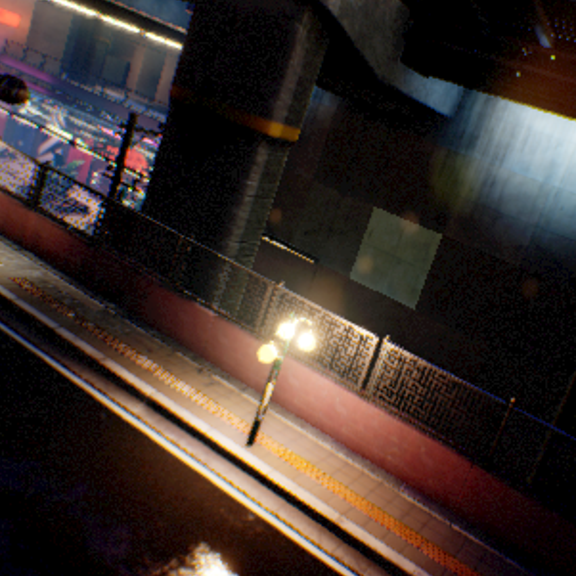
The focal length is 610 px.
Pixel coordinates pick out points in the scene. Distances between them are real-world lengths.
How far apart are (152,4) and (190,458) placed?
22.1 metres

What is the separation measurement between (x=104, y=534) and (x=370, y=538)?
3716 millimetres

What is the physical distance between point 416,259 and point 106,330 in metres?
12.4

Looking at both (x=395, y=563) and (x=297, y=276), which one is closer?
(x=395, y=563)

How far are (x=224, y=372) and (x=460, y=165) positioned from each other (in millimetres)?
12498

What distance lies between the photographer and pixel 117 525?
28.7 ft

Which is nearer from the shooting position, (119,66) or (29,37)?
(29,37)

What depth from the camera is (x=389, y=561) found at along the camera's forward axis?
9130 millimetres

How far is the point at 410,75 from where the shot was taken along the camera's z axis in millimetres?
17349

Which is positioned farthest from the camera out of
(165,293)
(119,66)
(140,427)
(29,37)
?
(119,66)

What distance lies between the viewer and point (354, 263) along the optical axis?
23891 millimetres

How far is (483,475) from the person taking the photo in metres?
10.2

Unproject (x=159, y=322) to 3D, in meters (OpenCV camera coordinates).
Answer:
(-2.69, 0.72, 14.17)

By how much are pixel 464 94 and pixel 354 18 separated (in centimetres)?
825

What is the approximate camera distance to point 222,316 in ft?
42.9

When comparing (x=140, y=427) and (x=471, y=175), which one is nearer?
(x=140, y=427)

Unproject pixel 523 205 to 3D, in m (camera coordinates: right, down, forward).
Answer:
(8.15, -2.82, 19.97)

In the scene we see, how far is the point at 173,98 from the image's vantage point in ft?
51.6

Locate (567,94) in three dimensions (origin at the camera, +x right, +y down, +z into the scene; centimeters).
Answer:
(696, -480, 1407)

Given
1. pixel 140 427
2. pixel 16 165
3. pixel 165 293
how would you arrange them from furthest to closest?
pixel 16 165 > pixel 165 293 > pixel 140 427

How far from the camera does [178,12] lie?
27573mm

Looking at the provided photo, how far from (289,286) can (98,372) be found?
1398 cm

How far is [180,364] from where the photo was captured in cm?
1308
